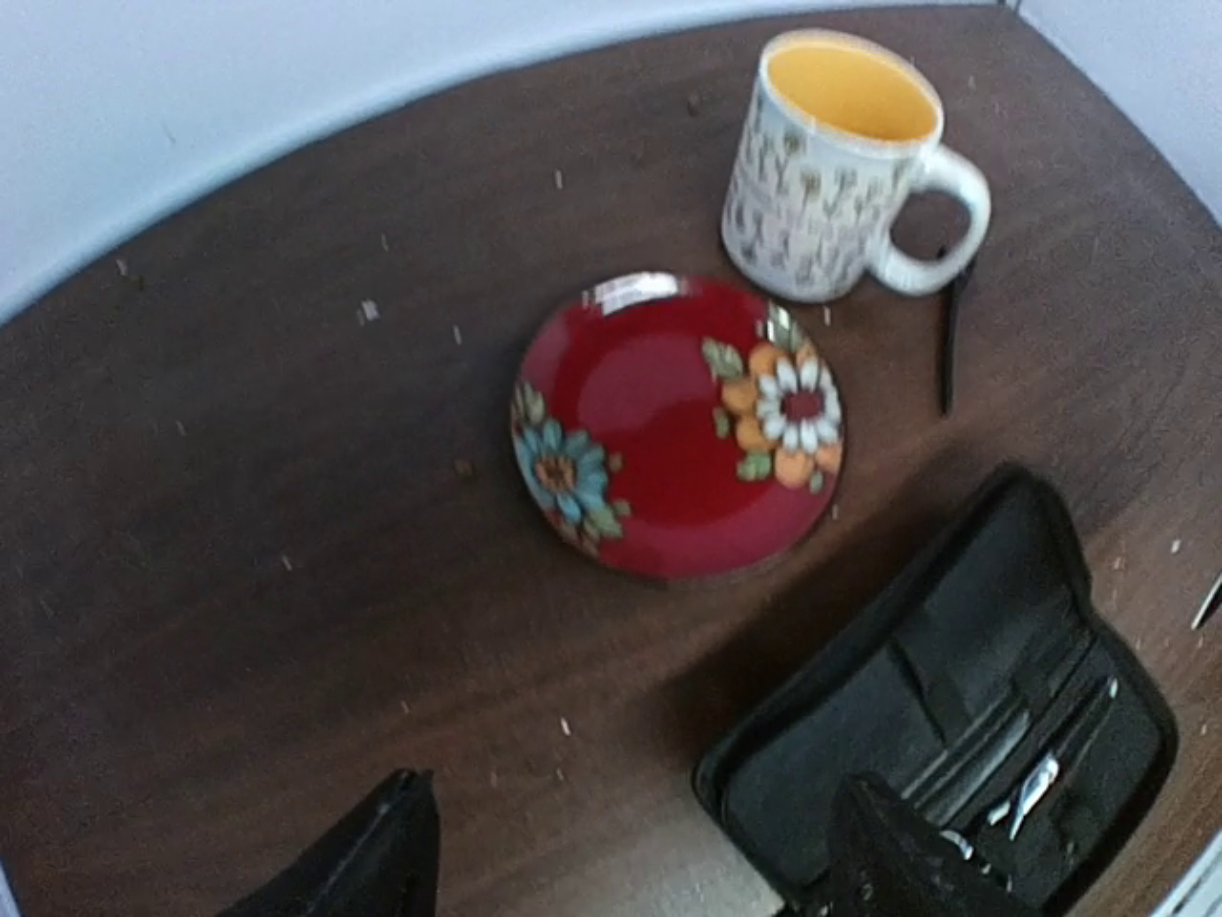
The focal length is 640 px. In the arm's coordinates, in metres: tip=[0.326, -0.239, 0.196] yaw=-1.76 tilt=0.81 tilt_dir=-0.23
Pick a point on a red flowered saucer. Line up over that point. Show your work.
Red flowered saucer: at (676, 415)
Spot straight below the gripper: (613, 757)
Error right in the picture ≈ 0.028 m
Error up in the picture ≈ 0.157 m
Picture right, in the arm's axes = (cos(yaw), sin(yaw)) = (cos(-1.76), sin(-1.76)) = (-0.188, -0.982)
Picture up, in the arm's axes = (-sin(yaw), cos(yaw)) = (0.982, -0.188)
Move = error right × picture right + error up × picture up = 0.028 × (-0.188, -0.982) + 0.157 × (0.982, -0.188) = (0.149, -0.057) m
New position = tip + move = (0.326, -0.239) + (0.149, -0.057) = (0.475, -0.296) m
Distance to move = √(0.149² + (-0.057)²) = 0.160 m
Lined up before moving (within 0.02 m)? 0.160 ≥ 0.02, so no
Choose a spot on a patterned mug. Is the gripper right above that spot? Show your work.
Patterned mug: at (875, 123)
Spot straight below the gripper: (613, 757)
Error right in the picture ≈ 0.126 m
Error up in the picture ≈ 0.284 m
Picture right, in the arm's axes = (cos(yaw), sin(yaw)) = (cos(-1.76), sin(-1.76)) = (-0.188, -0.982)
Picture up, in the arm's axes = (-sin(yaw), cos(yaw)) = (0.982, -0.188)
Move = error right × picture right + error up × picture up = 0.126 × (-0.188, -0.982) + 0.284 × (0.982, -0.188) = (0.255, -0.177) m
New position = tip + move = (0.326, -0.239) + (0.255, -0.177) = (0.581, -0.416) m
Distance to move = √(0.255² + (-0.177)²) = 0.310 m
Lined up (within 0.02 m)? 0.310 ≥ 0.02, so no
